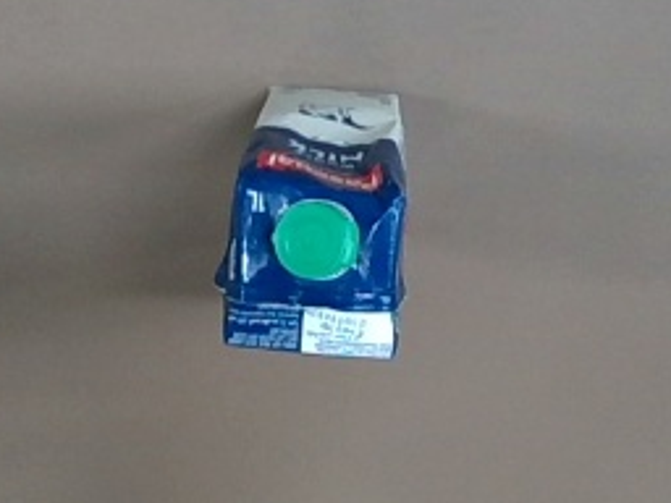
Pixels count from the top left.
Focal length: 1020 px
> How much distance separates the camera from point (x=446, y=205)? Round it. Tell me briefly.
About 61 cm.
> Tell me the depth offset from point (x=376, y=226) to point (x=216, y=305). Round it. Tell me briefly.
Approximately 22 cm.
> Depth of point (x=617, y=124) from the viewer? Round it. Tell me briefly.
Roughly 60 cm from the viewpoint.
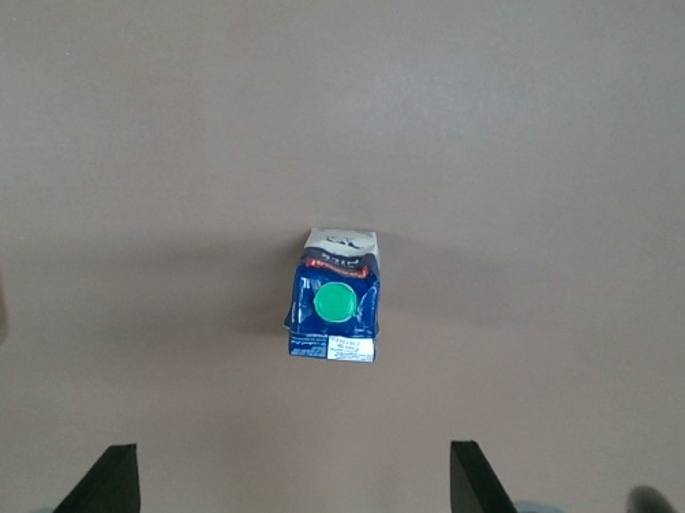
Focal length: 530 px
> How much distance separates the camera from point (x=64, y=389)? Round it. Tell me briefly.
About 65 cm.
> Depth of point (x=122, y=396) from the viewer? Round it. Tell me briefly.
Roughly 66 cm from the viewpoint.
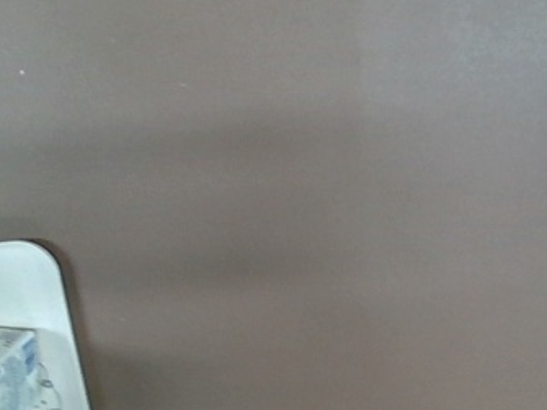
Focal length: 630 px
> How much distance separates the camera from point (x=186, y=113)? Round it. Tell me briefly.
About 56 cm.
> Depth of point (x=229, y=131) from the viewer? Round it. Tell me briefly.
Roughly 56 cm from the viewpoint.
